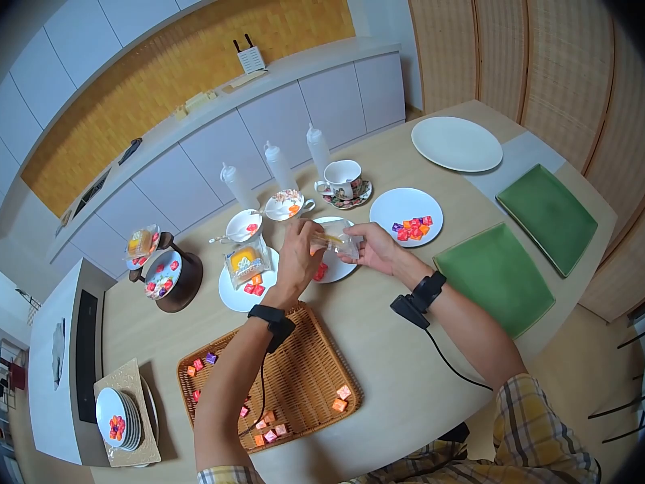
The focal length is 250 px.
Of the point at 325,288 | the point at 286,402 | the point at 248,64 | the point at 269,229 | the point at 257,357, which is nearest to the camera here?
the point at 257,357

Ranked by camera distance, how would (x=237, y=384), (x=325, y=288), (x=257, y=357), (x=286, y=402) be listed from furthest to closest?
(x=325, y=288) > (x=286, y=402) > (x=257, y=357) > (x=237, y=384)

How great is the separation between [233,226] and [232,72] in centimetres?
187.1

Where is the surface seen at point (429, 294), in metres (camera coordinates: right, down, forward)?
(0.162, 0.079, 0.345)

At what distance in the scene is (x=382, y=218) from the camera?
567 millimetres

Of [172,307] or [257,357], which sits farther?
[172,307]

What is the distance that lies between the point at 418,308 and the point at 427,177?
0.421 m

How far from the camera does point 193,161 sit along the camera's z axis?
1.508 m

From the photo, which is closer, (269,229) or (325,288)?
(325,288)

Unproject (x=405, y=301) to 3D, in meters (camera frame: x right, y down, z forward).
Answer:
(0.132, 0.094, 0.372)

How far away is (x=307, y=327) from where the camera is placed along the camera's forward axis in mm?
476

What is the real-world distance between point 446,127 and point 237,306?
0.825 m

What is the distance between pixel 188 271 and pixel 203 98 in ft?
4.857

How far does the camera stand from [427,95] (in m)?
1.639

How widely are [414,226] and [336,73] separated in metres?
1.533

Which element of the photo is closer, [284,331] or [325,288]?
[284,331]

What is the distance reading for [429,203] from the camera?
555 mm

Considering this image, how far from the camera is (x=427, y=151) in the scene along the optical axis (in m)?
0.655

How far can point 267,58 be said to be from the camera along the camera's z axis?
5.484ft

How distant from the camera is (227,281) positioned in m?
0.564

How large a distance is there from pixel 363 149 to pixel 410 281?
0.522 m

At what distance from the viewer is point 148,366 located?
55.2cm

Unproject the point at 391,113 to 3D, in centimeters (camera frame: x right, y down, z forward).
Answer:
(58.3, -108.1, 183.0)
